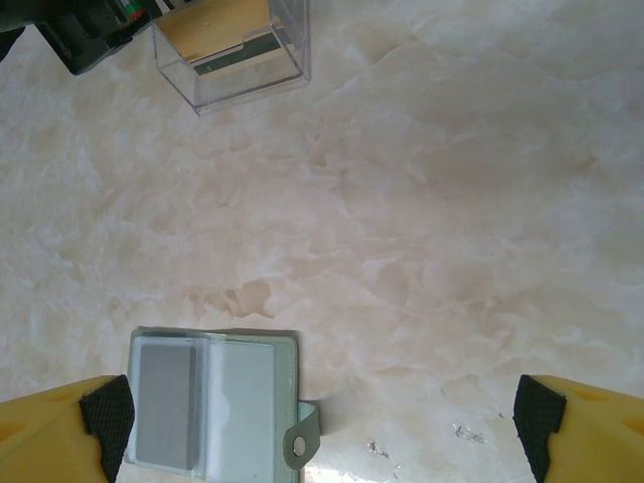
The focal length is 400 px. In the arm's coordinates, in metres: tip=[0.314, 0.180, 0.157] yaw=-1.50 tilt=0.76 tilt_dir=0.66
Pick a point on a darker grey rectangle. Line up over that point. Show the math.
Darker grey rectangle: pixel (166, 404)
Spot straight below the gripper: (444, 345)
Offset right in the image ≈ -0.201 m
Offset up in the image ≈ -0.050 m
Image right, in the arm's axes = (cos(yaw), sin(yaw)) = (cos(-1.50), sin(-1.50)) = (0.071, -0.997)
Image up, in the arm's axes = (-sin(yaw), cos(yaw)) = (0.997, 0.071)
Move = offset right × image right + offset up × image up = -0.201 × (0.071, -0.997) + (-0.050) × (0.997, 0.071) = (-0.064, 0.197) m
New position = tip + move = (0.314, 0.180) + (-0.064, 0.197) = (0.250, 0.377) m
Length of the move = √((-0.064)² + 0.197²) = 0.207 m
Lined up before the move (within 0.02 m)? 0.207 ≥ 0.02, so no
